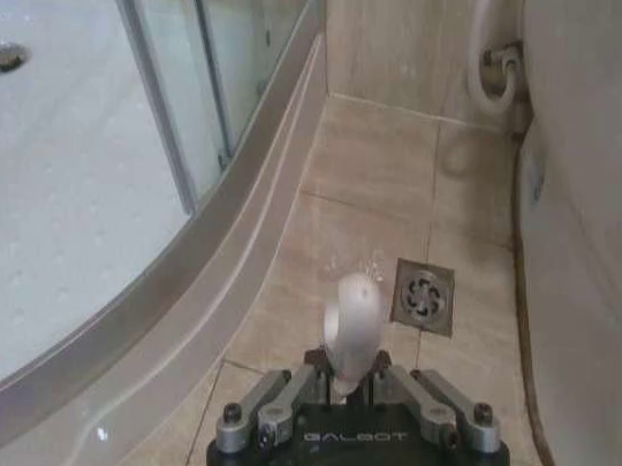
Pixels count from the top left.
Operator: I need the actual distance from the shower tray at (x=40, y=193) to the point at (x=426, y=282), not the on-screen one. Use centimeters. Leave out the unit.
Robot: 59.4
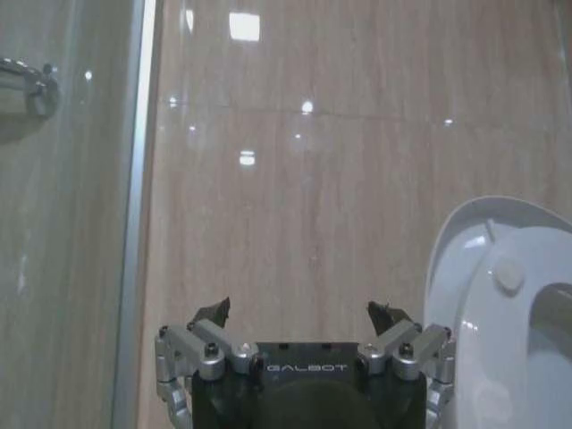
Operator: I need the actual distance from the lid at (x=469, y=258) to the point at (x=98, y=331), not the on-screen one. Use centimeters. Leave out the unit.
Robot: 54.5
